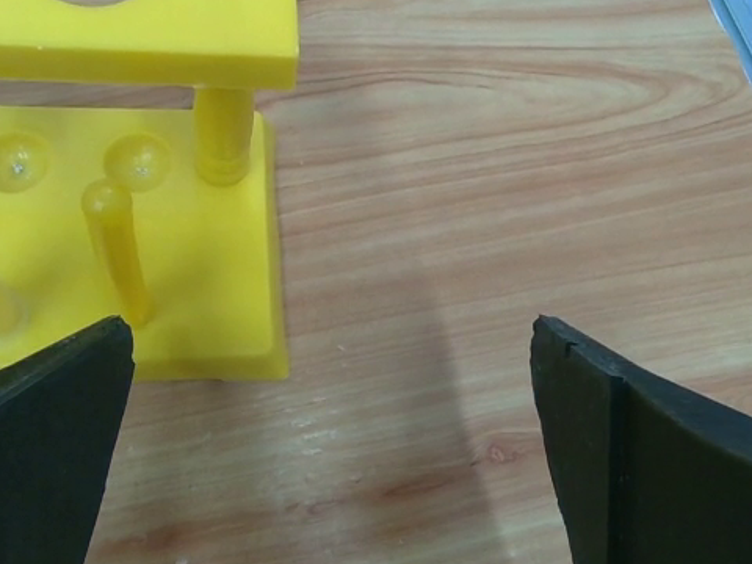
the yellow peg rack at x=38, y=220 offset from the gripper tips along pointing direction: 0.036 m
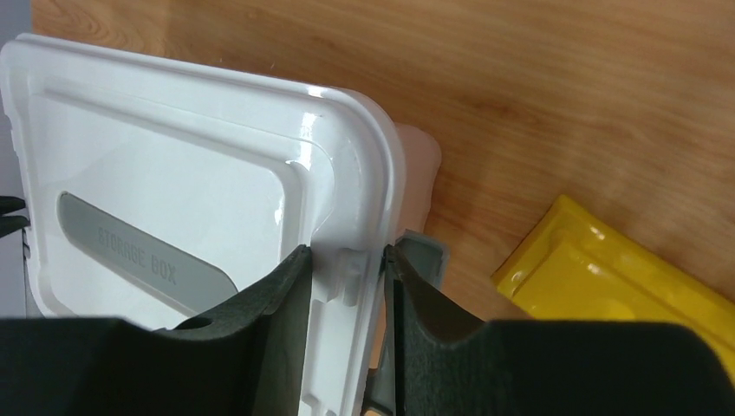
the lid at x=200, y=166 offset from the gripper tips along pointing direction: 0.039 m
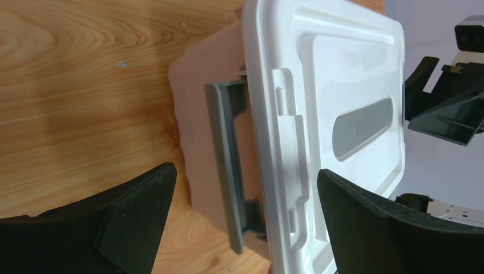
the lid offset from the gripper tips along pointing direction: 0.075 m
